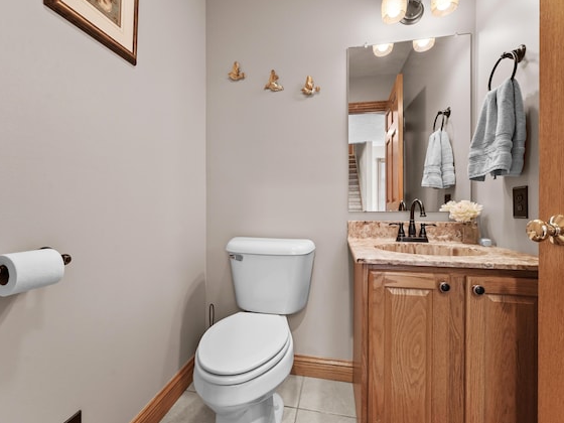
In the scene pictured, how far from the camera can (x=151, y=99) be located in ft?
4.08

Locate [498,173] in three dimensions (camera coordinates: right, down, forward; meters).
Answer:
(0.88, -0.15, 1.08)

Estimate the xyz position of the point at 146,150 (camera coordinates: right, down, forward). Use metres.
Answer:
(-0.61, -0.27, 1.21)

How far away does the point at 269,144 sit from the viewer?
1.64 m

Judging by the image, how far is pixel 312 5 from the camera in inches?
62.3

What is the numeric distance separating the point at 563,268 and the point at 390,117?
1173 millimetres

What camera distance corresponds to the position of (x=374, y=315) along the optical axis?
980 millimetres

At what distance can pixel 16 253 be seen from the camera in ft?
2.18

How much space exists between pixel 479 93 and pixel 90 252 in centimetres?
194

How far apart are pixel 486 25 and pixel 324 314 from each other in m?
1.75

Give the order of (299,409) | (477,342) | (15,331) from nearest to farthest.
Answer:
(15,331) < (477,342) < (299,409)

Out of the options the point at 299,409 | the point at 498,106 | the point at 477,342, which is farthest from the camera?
the point at 299,409

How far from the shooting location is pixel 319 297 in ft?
5.29

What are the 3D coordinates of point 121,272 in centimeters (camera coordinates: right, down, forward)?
(-64, 24, 107)

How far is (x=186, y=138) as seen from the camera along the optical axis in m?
1.52

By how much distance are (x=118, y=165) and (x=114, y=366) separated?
2.53 ft

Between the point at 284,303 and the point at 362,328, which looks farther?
the point at 284,303

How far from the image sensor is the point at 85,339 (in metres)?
0.92

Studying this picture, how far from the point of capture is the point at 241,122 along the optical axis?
5.49 ft

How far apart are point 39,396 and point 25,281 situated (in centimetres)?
41

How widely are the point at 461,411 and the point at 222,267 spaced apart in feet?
4.35

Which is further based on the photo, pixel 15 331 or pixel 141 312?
pixel 141 312

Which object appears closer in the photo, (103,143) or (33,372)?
(33,372)
